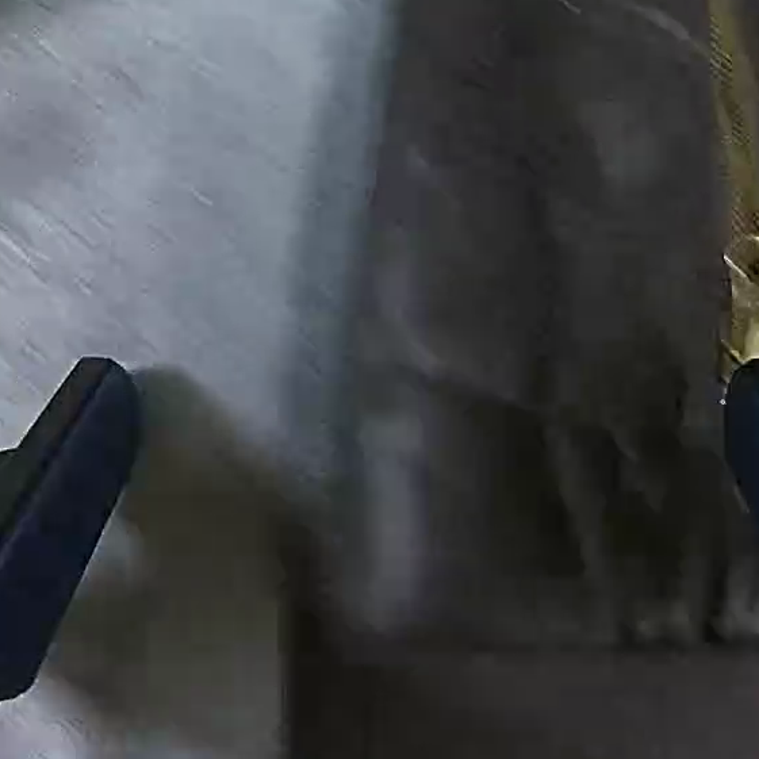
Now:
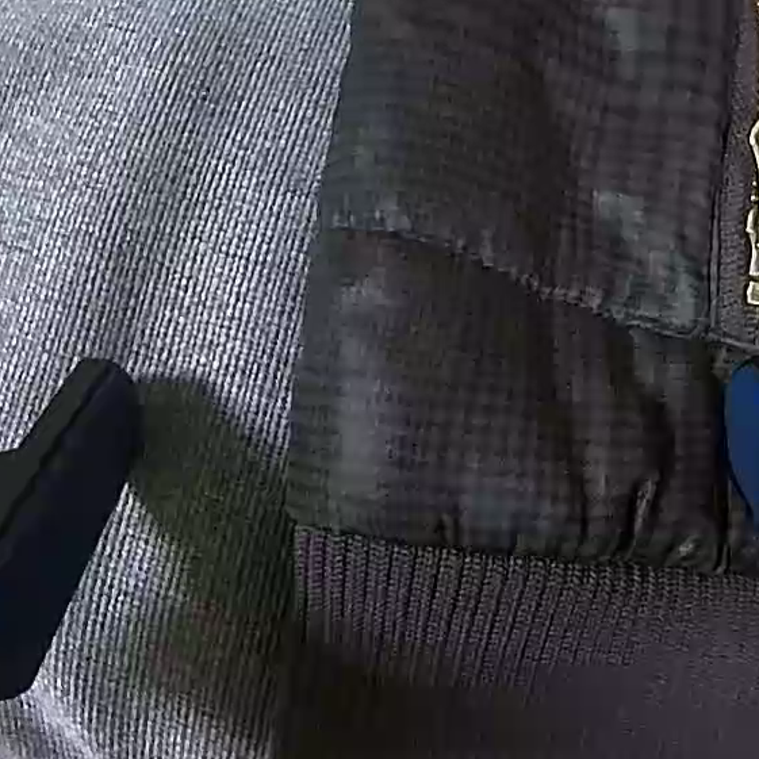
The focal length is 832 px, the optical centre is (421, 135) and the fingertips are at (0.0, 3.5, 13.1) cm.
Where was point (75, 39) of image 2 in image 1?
[67, 126]
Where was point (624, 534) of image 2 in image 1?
[622, 626]
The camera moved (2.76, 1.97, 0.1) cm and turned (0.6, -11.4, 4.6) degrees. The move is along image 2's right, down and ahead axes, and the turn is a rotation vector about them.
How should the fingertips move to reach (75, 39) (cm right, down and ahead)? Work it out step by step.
Same point in image 1: (67, 126)
Lens distortion: noticeable, but triangulation still works here
Without the rotation = (67, 126) rotated by (-0.6, 11.4, -4.6) degrees = (250, 155)
Shift in x = 250 - 75 = 175 px
Pixels from centre = 250 - 421 = -171 px
Depth = (focal length * move right - pixels from centre * move ahead) / shift = (832 * 2.76 - (-171) * 0.1) / 175 = (2296.32 - (-17.1)) / 175 = 2313.42 / 175 = 13.2 cm
Right of the camera ~ -5.9 cm
Down from the camera ~ -1.6 cm
From the fingertips = (right, down, depth) - fingertips = (-5.9, -1.6, 13.2) - (0.0, 3.5, 13.1) = (-5.9, -5.1, 0.1) cm
Would closing now pinch that exact spot? no
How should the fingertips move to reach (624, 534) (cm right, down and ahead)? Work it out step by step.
Same point in image 1: (622, 626)
Lens distortion: too large to triangulate
Depth ~ 9.4 cm
Right of the camera ~ 2.5 cm
Down from the camera ~ 5.0 cm
From the fingertips = (right, down, depth) - fingertips = (2.5, 5.0, 9.4) - (0.0, 3.5, 13.1) = (2.5, 1.5, -3.7) cm
Would closing now pinch that exact spot? maybe
